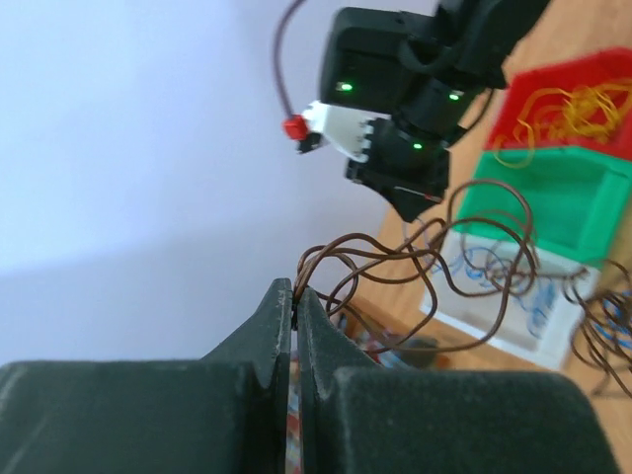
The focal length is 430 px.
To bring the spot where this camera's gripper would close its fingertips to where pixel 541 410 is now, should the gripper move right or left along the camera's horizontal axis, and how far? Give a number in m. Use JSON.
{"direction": "right", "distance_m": 0.025}

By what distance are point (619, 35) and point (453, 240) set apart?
348 millimetres

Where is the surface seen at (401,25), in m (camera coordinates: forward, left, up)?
(0.302, -0.060, 0.149)

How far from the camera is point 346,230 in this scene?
0.867 m

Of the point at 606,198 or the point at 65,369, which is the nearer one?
the point at 65,369

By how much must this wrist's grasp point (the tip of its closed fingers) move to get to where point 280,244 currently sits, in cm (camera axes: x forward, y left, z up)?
(66.6, 6.1, 0.6)

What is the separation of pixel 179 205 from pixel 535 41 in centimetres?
65.0

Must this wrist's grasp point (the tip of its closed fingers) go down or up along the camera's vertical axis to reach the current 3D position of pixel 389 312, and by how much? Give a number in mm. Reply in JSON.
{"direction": "down", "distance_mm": 116}

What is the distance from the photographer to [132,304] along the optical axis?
720 millimetres

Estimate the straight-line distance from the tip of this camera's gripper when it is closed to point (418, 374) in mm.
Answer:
116

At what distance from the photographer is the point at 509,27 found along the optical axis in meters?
0.274

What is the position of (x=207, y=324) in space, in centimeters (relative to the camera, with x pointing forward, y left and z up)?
(77.9, 20.1, -16.2)

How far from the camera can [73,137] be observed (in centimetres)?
64.5

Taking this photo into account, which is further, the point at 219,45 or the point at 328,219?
the point at 328,219

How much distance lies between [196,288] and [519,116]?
0.586 metres

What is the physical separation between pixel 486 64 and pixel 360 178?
147 mm

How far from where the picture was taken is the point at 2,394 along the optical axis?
32 millimetres

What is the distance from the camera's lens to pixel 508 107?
0.604 metres

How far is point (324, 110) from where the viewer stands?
402 mm

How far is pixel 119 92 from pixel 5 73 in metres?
0.155

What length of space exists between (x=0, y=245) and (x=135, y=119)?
0.283m

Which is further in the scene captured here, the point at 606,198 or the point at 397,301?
the point at 397,301

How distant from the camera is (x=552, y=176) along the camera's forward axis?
562mm

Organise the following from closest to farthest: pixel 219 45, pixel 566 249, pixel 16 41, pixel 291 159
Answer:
pixel 566 249 < pixel 16 41 < pixel 219 45 < pixel 291 159

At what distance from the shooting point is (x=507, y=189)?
23.84 inches

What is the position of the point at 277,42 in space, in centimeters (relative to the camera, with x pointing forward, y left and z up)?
(74.3, 6.7, 33.9)

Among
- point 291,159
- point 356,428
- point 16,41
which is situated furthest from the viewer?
point 291,159
